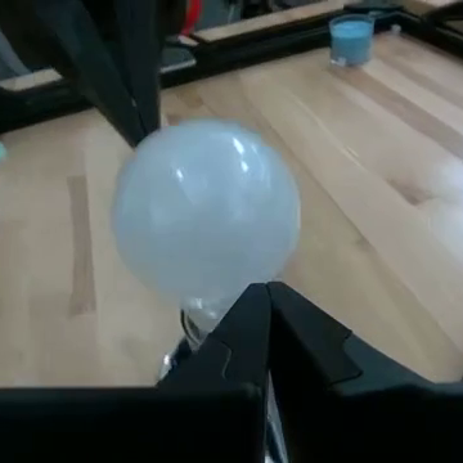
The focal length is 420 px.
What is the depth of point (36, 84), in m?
0.559
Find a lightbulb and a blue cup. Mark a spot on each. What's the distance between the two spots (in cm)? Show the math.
Lightbulb: pixel (207, 199), depth ≈ 11.3 cm
Blue cup: pixel (353, 26), depth ≈ 48.2 cm
Offset across the image ≈ 26.8 cm
Depth offset = 48.2 - 11.3 = 36.9 cm
Straight-line distance = sqrt(offset across the image^2 + depth offset^2) = sqrt(26.8^2 + 36.9^2) = 45.6 cm
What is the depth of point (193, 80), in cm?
51.3
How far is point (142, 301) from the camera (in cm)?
27.0
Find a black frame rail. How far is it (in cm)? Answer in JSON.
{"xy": [27, 107], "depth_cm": 48.0}
